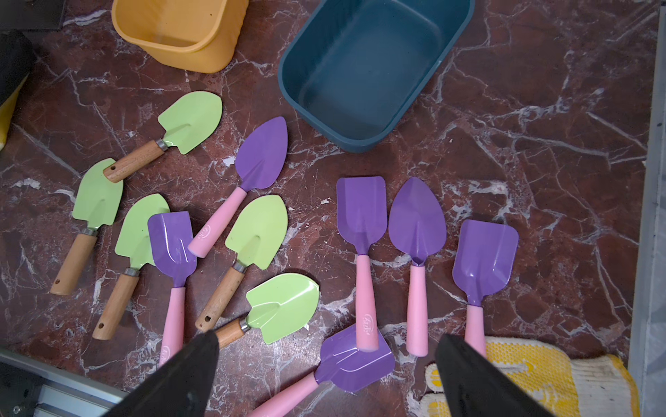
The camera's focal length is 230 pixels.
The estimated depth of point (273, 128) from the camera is 34.1 centimeters.
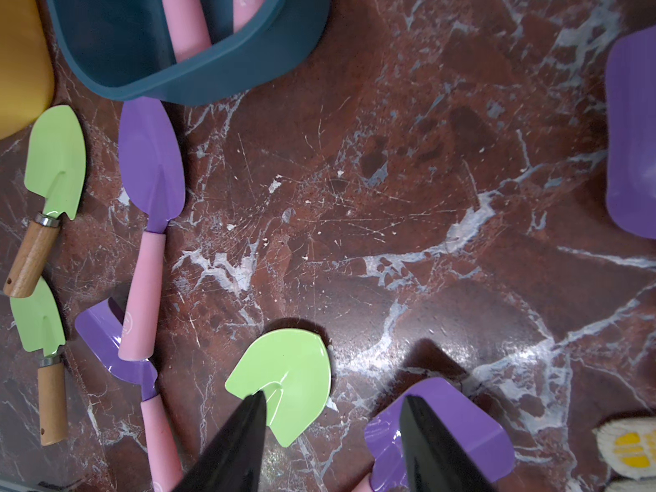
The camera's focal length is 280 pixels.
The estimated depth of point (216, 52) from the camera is 13.2 centimeters.
